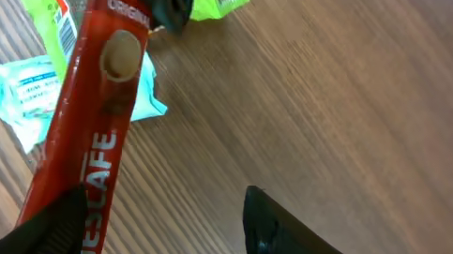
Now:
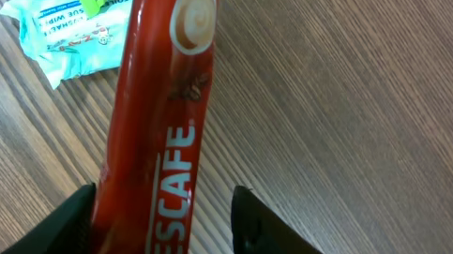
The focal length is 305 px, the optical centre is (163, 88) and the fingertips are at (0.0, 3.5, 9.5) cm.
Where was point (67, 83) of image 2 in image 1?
[40, 145]
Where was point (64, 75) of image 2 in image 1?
[38, 140]
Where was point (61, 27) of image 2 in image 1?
[37, 96]
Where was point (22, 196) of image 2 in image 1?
out of view
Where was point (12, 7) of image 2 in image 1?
out of view
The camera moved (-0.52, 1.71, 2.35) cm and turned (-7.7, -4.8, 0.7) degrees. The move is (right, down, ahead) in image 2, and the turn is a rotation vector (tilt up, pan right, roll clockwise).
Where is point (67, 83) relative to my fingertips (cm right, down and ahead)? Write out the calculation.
Match in image 1: (40, 145)
Lens distortion: small
With the camera's turn undone = (40, 145) rotated by (7.7, 4.8, -0.7) degrees = (71, 104)
Disparity in y = 104 - 83 = 21 px
Pixels from centre = 104 - 88 = 16 px
Depth = (focal length * move down - pixels from centre * move ahead) / disparity = (305 * 1.71 - 16 * 2.35) / 21 = (521.55 - 37.6) / 21 = 483.95 / 21 = 23.0 cm
Right of the camera = (x - centre x) * depth / focal length = (67 - 163) * 23.0 / 305 = -7.2 cm
Down from the camera = (y - centre y) * depth / focal length = (83 - 88) * 23.0 / 305 = -0.4 cm
Offset = (right, down, depth) - fingertips = (-7.2, -0.4, 23.0) - (0.0, 3.5, 9.5) = (-7.2, -3.9, 13.5) cm
Is that point where the fingertips would close? no
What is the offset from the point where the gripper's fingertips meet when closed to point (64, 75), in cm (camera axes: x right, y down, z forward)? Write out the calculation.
Match in image 1: (38, 140)
Lens distortion: small
With the camera's turn undone = (38, 140) rotated by (7.7, 4.8, -0.7) degrees = (69, 99)
Disparity in y = 99 - 75 = 24 px
Pixels from centre = 99 - 88 = 11 px
Depth = (focal length * move down - pixels from centre * move ahead) / disparity = (305 * 1.71 - 11 * 2.35) / 24 = (521.55 - 25.85) / 24 = 495.7 / 24 = 20.7 cm
Right of the camera = (x - centre x) * depth / focal length = (64 - 163) * 20.7 / 305 = -6.7 cm
Down from the camera = (y - centre y) * depth / focal length = (75 - 88) * 20.7 / 305 = -0.9 cm
Offset = (right, down, depth) - fingertips = (-6.7, -0.9, 20.7) - (0.0, 3.5, 9.5) = (-6.7, -4.4, 11.2) cm
Is that point where the fingertips would close? no
